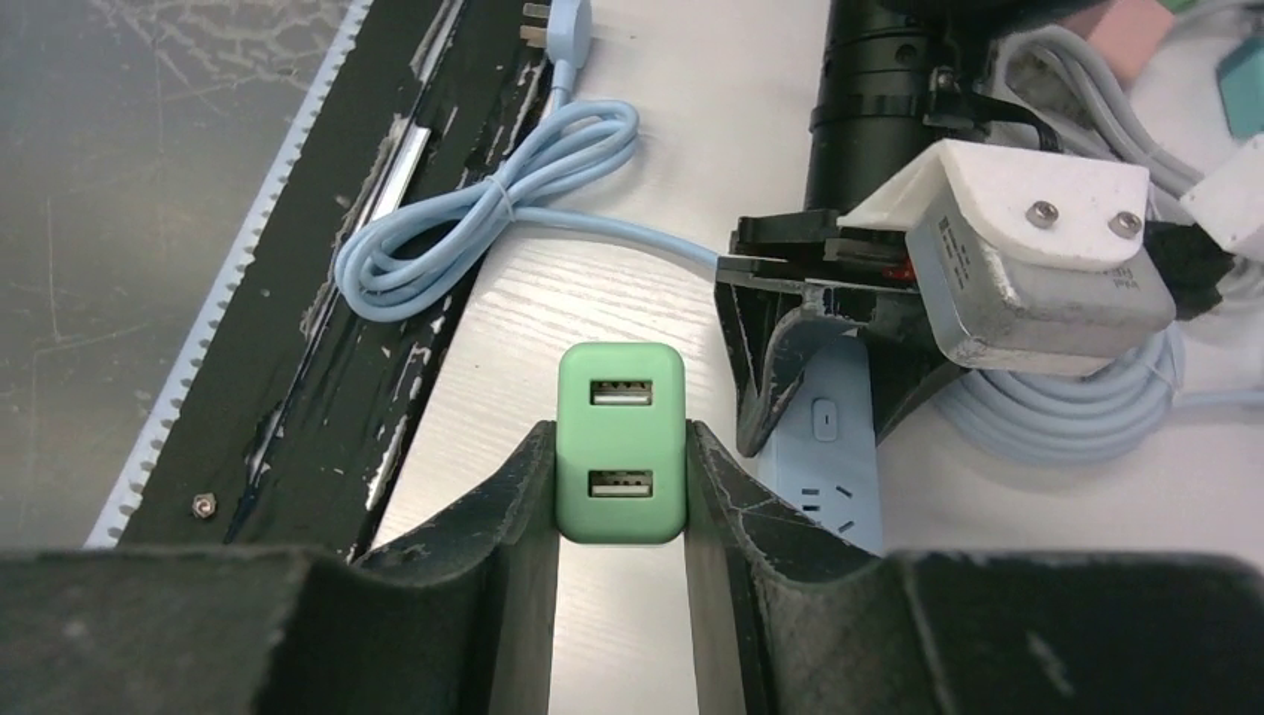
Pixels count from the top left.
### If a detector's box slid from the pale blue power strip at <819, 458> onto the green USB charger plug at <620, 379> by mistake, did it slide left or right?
left

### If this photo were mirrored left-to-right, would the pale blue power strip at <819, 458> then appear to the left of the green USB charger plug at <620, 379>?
yes

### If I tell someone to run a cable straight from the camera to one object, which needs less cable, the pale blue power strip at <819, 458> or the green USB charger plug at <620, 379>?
the green USB charger plug

